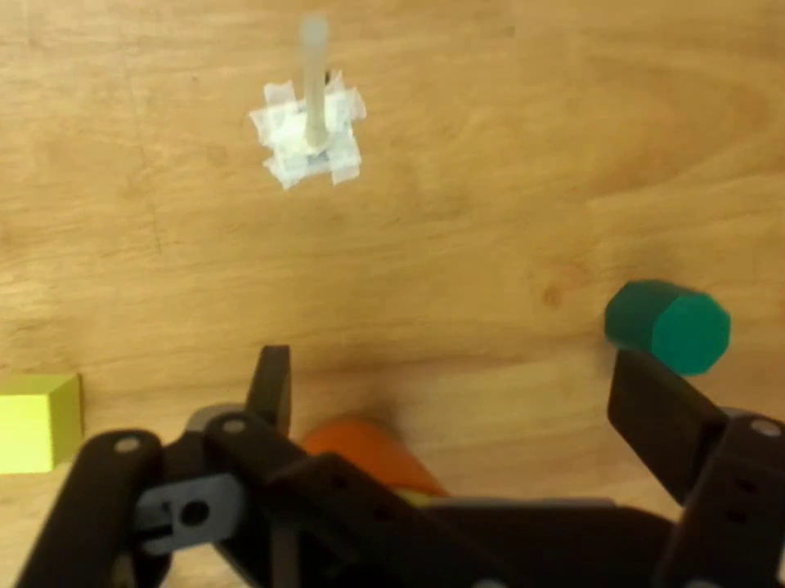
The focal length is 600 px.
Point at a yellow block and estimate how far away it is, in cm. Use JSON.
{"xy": [29, 413], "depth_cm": 24.6}
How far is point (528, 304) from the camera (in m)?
0.296
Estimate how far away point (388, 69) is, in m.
0.264
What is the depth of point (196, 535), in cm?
11.4
